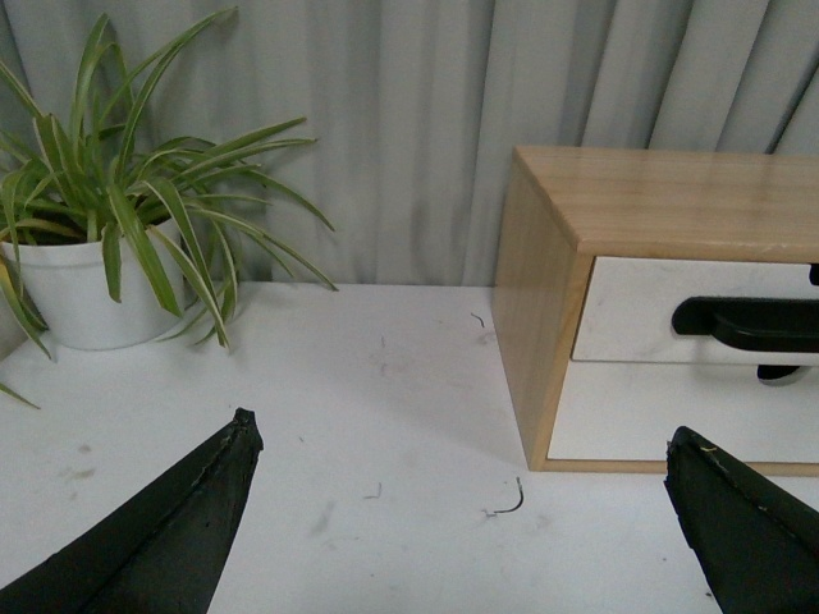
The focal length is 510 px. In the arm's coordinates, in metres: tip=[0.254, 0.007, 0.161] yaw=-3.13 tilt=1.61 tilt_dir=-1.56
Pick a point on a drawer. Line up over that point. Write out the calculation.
Drawer: at (634, 307)
Spot straight below the gripper: below the picture
Error right in the picture ≈ 0.144 m
Error up in the picture ≈ 0.219 m
Picture right, in the arm's axes = (cos(yaw), sin(yaw)) = (cos(-3.13), sin(-3.13)) = (-1.000, -0.012)
Picture up, in the arm's axes = (-sin(yaw), cos(yaw)) = (0.012, -1.000)
Move = error right * picture right + error up * picture up = 0.144 * (-1.000, -0.012) + 0.219 * (0.012, -1.000) = (-0.141, -0.221) m
Target = tip + move = (0.254, 0.007) + (-0.141, -0.221) = (0.113, -0.214) m
Length of the move = sqrt((-0.141)^2 + (-0.221)^2) = 0.262 m
Lined up to begin with (within 0.02 m)? 0.262 >= 0.02, so no
